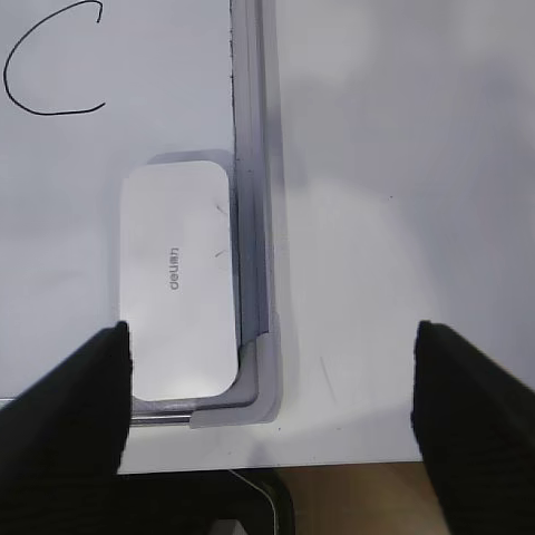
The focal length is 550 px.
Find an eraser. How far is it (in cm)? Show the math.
Pixel: (180, 279)
Endpoints: (169, 163), (180, 399)
Span in the image = √((180 - 169)² + (399 - 163)²) = 236 px
Physical span ≈ 13.3 cm
Distance from the camera = focal length · physical span / span in the image = 550 · 13.3 / 236 = 31.0 cm
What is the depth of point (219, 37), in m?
0.362
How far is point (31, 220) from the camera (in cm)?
34.3
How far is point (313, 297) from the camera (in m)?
0.333
